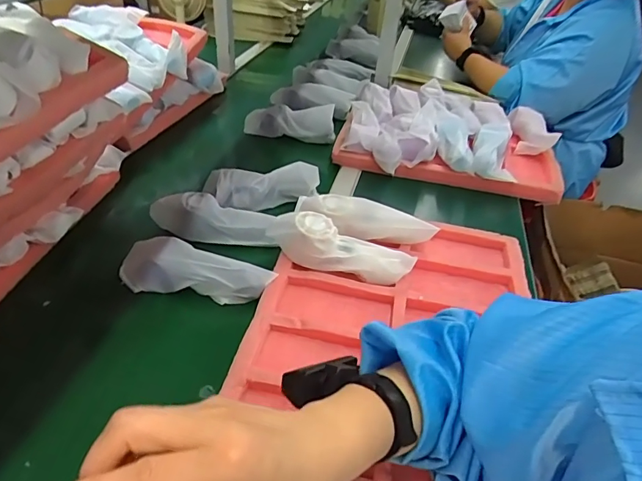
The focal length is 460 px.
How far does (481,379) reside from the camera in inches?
13.46

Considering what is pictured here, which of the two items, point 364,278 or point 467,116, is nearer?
point 364,278

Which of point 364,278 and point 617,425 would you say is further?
point 364,278

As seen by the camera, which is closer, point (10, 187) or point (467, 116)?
point (10, 187)

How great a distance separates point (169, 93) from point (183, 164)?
0.514 feet

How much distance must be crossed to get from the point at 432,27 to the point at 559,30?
89.5 cm

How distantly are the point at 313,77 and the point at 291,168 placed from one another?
0.487 m

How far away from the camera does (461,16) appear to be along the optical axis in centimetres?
143.2

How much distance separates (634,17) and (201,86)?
1.081 m

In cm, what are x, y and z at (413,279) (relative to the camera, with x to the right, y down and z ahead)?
(12.7, 5.4, 62.6)

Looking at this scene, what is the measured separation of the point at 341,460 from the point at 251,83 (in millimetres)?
1657

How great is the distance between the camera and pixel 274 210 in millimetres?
785

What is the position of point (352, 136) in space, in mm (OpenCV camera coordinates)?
(59, -198, 869)

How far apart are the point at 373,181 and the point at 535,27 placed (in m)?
0.878

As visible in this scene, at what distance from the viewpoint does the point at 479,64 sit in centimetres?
134.0

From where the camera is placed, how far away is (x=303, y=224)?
600mm

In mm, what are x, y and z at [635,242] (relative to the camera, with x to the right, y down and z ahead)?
(1014, 7, 1477)

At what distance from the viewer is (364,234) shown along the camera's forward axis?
655 millimetres

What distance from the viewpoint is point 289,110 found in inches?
39.26

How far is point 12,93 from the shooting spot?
19.13 inches

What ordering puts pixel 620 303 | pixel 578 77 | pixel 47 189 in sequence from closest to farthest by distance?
1. pixel 620 303
2. pixel 47 189
3. pixel 578 77

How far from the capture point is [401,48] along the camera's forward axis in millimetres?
2148

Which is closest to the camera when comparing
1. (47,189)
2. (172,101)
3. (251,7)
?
(47,189)
